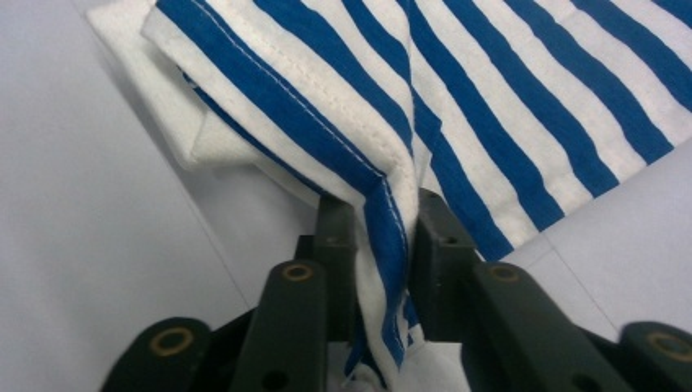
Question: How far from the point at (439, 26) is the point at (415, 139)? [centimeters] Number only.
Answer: 4.3

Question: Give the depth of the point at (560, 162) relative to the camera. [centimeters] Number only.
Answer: 10.5

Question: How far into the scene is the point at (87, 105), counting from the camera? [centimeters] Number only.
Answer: 12.1

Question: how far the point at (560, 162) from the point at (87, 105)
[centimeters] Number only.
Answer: 15.5

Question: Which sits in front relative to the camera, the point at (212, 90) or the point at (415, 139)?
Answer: point at (212, 90)

